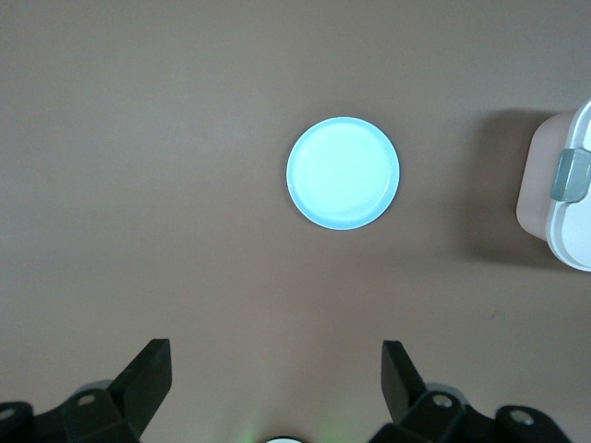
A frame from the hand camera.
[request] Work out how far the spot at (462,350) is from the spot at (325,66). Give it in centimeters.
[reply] 55.6 cm
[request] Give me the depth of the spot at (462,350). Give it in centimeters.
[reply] 65.3 cm
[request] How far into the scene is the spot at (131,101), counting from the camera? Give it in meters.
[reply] 0.613 m
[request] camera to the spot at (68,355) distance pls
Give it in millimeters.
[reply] 713 mm
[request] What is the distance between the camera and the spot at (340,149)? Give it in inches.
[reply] 23.6 in
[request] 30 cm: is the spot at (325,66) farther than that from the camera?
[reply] yes
